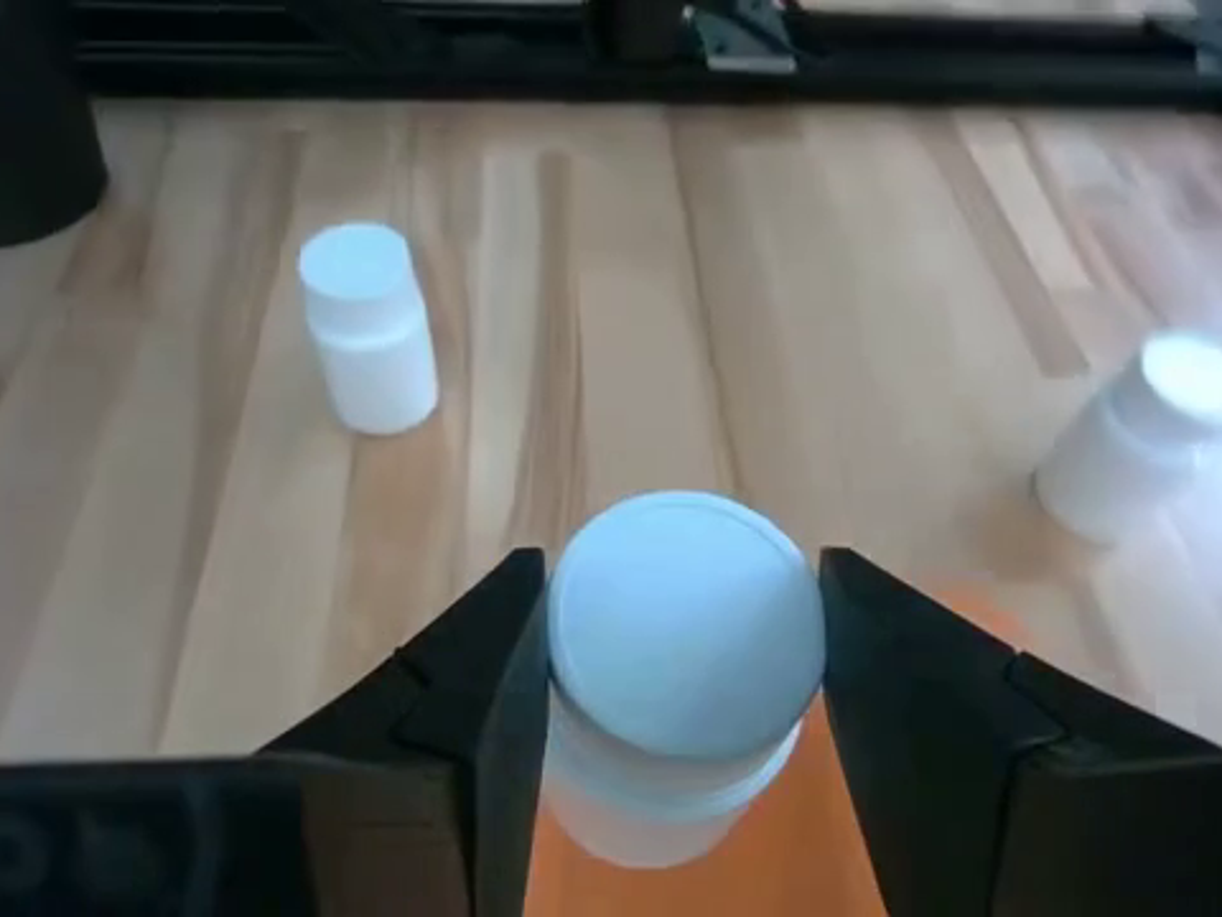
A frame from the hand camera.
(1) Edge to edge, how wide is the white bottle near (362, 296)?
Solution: 3.8 centimeters
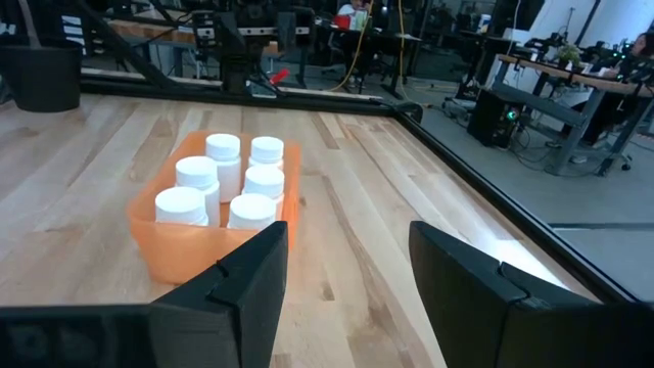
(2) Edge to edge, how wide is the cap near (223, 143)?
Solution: 3.3 centimeters
